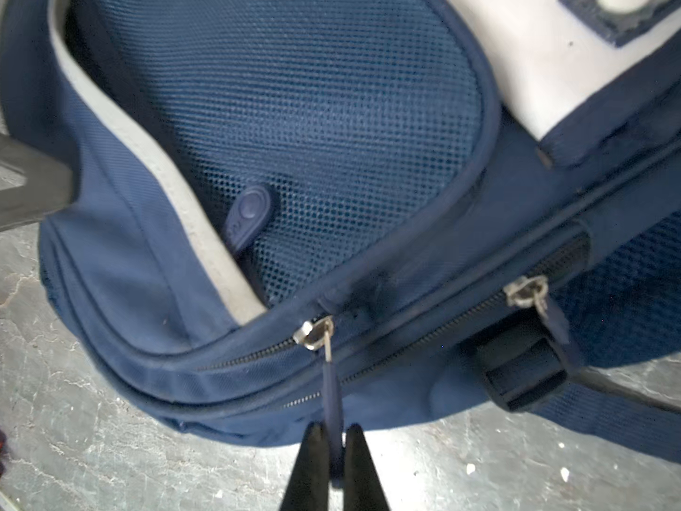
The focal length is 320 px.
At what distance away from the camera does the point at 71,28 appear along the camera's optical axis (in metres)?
0.158

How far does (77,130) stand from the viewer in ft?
0.476

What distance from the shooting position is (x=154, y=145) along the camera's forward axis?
0.121 metres

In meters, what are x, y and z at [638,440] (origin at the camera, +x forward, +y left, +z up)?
(0.175, -0.164, -0.095)

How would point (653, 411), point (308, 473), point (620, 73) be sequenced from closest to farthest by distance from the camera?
point (308, 473) < point (620, 73) < point (653, 411)

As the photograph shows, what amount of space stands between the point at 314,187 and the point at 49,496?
1.235 feet

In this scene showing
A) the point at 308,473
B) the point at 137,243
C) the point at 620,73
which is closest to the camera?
the point at 308,473

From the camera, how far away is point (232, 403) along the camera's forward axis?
0.391 feet

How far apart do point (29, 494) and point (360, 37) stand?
0.436 m

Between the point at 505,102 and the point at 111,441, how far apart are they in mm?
352

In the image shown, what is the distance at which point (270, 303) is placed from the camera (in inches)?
4.14

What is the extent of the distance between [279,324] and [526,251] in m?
0.082

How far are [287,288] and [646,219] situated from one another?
4.65 inches

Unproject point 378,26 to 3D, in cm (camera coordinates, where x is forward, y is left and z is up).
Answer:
(10.9, -1.3, 7.4)

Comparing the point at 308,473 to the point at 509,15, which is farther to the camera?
the point at 509,15

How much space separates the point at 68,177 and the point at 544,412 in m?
0.271

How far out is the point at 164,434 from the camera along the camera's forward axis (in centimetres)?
25.0

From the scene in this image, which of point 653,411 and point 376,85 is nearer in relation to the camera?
point 376,85

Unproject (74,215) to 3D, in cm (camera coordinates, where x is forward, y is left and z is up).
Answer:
(14.0, 12.0, 1.7)

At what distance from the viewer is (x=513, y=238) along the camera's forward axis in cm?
10.2

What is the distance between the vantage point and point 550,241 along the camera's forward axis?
101 mm

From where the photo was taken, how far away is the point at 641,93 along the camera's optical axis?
0.093 m

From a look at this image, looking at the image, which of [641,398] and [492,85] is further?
[641,398]
